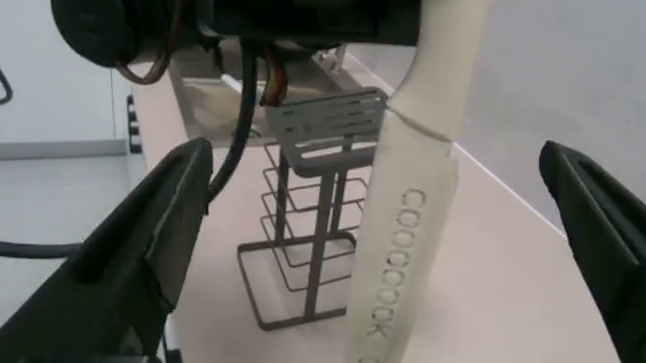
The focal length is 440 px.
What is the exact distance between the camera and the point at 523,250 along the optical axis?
2.323 ft

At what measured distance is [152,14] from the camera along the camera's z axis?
275 mm

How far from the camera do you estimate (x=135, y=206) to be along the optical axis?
0.093 m

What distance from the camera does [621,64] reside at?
609mm

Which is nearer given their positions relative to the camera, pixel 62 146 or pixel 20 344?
pixel 20 344

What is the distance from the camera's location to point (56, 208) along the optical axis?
1730 millimetres

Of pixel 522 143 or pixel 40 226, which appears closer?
pixel 522 143

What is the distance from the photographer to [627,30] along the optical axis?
59.5 centimetres

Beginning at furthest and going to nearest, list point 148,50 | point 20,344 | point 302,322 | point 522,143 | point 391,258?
point 522,143 → point 302,322 → point 148,50 → point 391,258 → point 20,344

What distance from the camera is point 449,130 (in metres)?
0.137

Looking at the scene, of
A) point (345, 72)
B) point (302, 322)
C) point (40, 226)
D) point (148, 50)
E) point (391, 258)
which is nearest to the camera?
point (391, 258)

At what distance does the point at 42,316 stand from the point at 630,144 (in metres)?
0.739

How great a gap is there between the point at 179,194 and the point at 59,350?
4.1 cm

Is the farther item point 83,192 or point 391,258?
point 83,192

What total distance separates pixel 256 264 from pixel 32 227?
4.817 feet

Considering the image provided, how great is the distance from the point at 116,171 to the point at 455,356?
1786 mm

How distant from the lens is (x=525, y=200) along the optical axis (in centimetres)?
80.0

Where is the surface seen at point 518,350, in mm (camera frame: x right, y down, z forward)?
(242, 209, 533)

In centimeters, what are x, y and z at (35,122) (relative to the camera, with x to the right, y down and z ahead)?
(-117.3, -24.5, 182.4)

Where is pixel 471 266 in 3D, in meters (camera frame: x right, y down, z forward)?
(0.223, 0.127, 0.646)

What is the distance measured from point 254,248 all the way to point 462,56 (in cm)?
47.1

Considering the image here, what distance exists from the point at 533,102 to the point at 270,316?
58.8cm

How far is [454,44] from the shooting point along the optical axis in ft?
0.405
